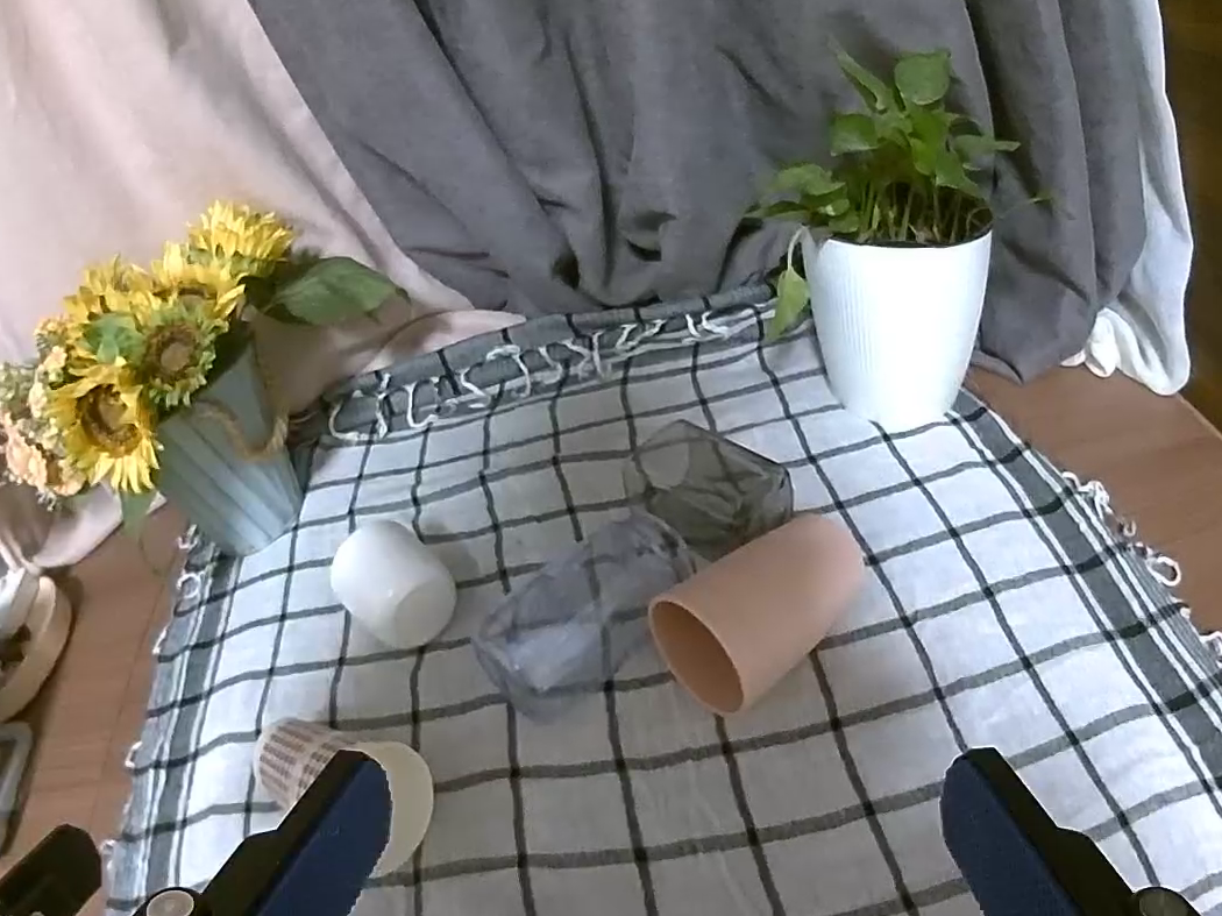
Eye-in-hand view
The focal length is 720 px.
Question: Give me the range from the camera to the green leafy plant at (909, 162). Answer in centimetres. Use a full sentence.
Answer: The estimated depth of the green leafy plant at (909, 162) from the camera is 39.2 centimetres.

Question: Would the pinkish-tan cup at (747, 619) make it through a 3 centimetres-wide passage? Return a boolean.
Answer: false

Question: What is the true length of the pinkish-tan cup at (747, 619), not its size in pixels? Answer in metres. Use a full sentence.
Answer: The length of the pinkish-tan cup at (747, 619) is about 0.122 metres.

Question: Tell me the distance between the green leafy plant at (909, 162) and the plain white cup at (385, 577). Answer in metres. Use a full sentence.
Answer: The Euclidean distance from the green leafy plant at (909, 162) to the plain white cup at (385, 577) measures 0.421 metres.

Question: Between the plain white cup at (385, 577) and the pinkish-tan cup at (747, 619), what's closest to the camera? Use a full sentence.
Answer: In this photo, of the plain white cup at (385, 577) and the pinkish-tan cup at (747, 619), the one closer to the camera is the pinkish-tan cup.

